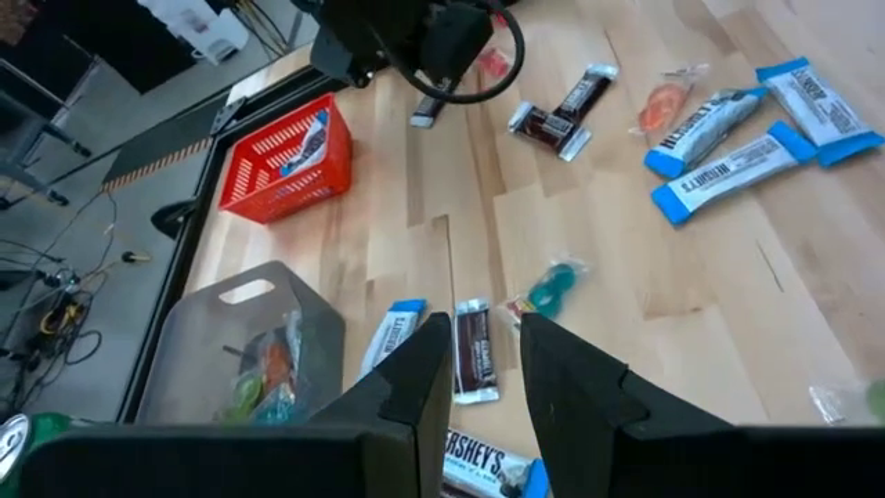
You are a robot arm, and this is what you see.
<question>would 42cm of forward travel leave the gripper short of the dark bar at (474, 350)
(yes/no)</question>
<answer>no</answer>
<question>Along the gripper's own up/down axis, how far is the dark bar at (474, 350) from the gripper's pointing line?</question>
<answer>11.9cm down</answer>
